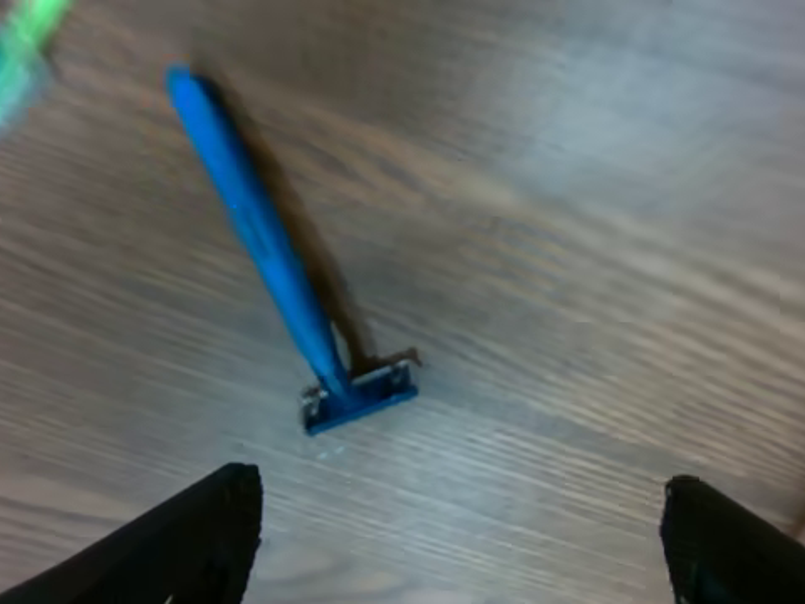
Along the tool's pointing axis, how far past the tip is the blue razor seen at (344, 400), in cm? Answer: Approx. 6.8 cm.
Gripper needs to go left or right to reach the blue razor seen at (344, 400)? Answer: The blue razor seen at (344, 400)? left.
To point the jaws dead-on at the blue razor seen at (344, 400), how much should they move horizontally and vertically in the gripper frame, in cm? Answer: You'd move 3.5 cm left and 2.9 cm down.
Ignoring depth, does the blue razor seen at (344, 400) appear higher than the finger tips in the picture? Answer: Yes.
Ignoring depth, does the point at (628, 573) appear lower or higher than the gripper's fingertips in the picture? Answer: In the picture, the point at (628, 573) appears lower than the gripper's fingertips.
